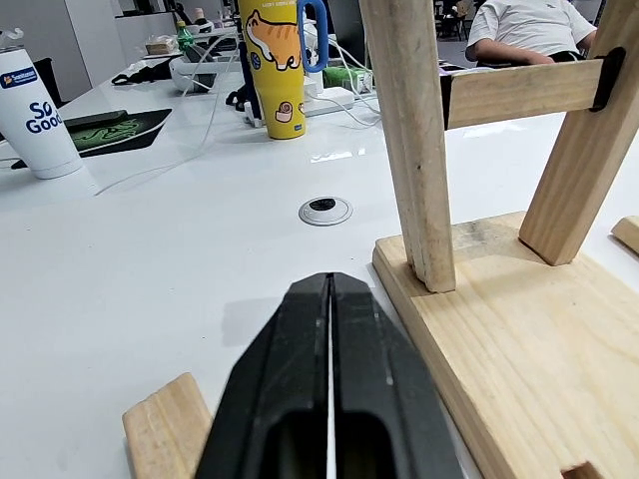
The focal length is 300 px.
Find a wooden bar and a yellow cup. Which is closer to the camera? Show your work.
Wooden bar: at (400, 25), depth ≈ 11.6 cm
Yellow cup: at (270, 20), depth ≈ 41.0 cm
Comparison: 11.6 < 41.0
Closer to the camera: wooden bar
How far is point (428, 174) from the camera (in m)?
0.15
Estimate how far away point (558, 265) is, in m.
0.20
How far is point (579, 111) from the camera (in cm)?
17.6
